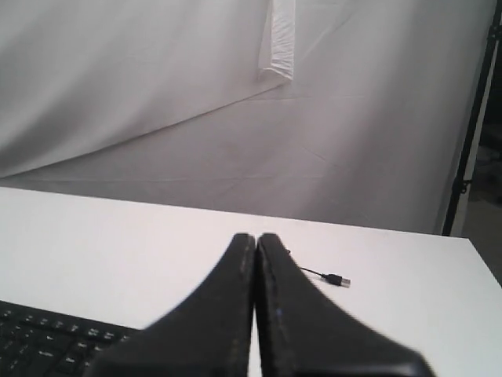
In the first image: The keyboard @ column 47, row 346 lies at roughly 40.2 cm from the camera.
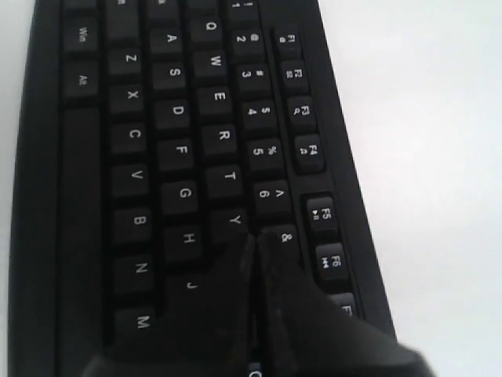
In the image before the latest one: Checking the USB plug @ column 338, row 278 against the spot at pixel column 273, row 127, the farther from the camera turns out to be the spot at pixel column 273, row 127.
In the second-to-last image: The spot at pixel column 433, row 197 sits 114.0 cm from the camera.
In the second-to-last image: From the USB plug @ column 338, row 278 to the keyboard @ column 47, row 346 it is 36.9 cm.
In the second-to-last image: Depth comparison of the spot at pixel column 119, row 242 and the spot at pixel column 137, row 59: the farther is the spot at pixel column 137, row 59.
